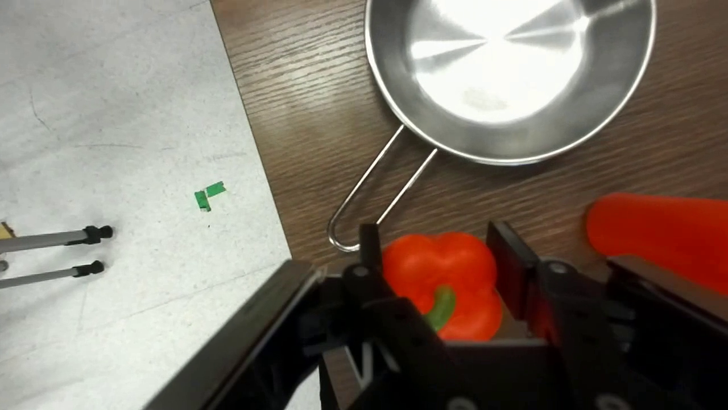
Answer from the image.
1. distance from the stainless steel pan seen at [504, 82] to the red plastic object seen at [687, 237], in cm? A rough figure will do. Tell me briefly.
Roughly 12 cm in a straight line.
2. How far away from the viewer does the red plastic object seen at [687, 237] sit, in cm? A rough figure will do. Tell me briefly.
I'd say 15 cm.
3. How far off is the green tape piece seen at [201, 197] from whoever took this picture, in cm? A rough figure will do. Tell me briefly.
It's roughly 94 cm from the lens.
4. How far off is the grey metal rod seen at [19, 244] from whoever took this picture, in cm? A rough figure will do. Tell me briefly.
77 cm from the camera.
